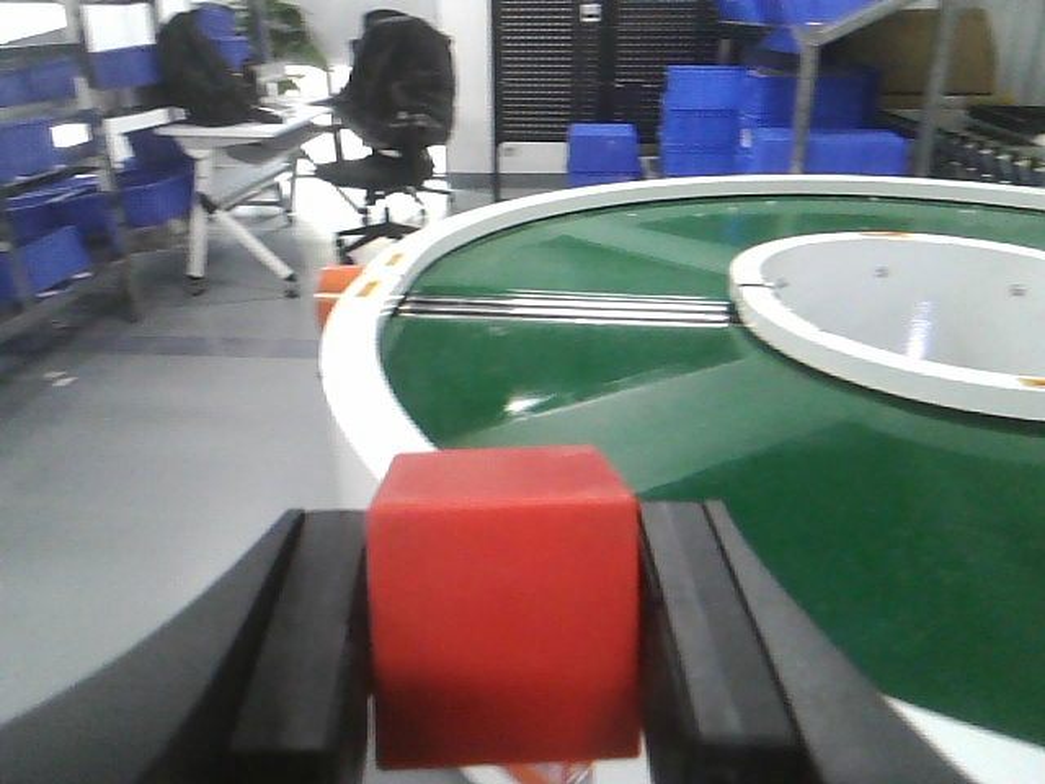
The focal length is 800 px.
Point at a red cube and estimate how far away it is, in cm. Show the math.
Position in the image: (502, 601)
Edges: (370, 611), (641, 602)
Size in pixels = sqrt((641 - 370)**2 + (611 - 602)**2) = 271 px
True size ~ 3.5 cm
Depth = focal length * true size / size in pixels = 800 * 3.5 / 271 = 10.3 cm
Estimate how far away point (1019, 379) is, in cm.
84.2
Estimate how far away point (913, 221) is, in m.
1.632
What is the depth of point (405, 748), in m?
0.107
